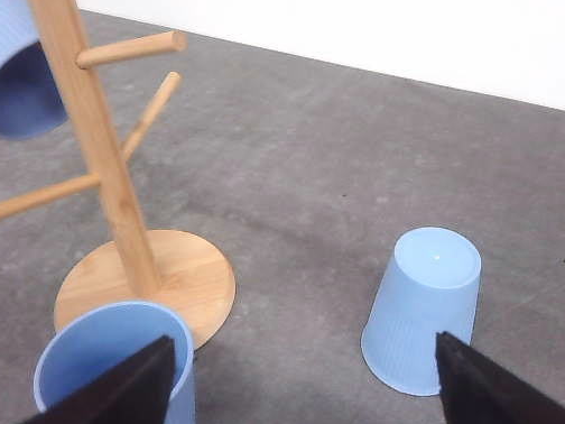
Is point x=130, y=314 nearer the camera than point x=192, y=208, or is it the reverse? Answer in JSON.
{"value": "point x=130, y=314"}
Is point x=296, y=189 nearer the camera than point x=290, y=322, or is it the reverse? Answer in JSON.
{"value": "point x=290, y=322"}
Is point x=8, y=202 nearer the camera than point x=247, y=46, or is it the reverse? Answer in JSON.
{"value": "point x=8, y=202"}
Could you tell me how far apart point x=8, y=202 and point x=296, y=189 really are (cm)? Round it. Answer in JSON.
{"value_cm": 31}
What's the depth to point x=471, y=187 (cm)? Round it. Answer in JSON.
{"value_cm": 55}
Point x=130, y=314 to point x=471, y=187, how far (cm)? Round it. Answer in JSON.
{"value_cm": 39}
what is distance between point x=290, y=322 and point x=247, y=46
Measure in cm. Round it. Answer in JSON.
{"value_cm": 54}
